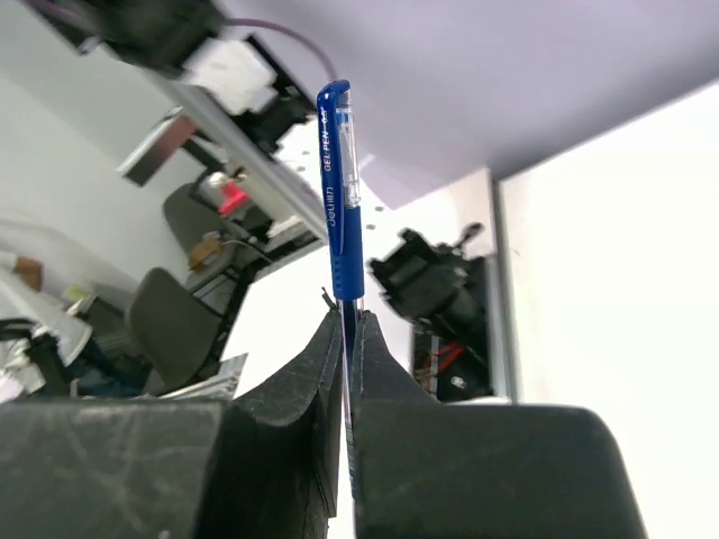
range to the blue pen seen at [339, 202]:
13 cm
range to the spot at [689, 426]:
34 cm
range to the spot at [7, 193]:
221 cm
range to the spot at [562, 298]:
48 cm
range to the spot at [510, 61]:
58 cm
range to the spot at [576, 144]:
65 cm
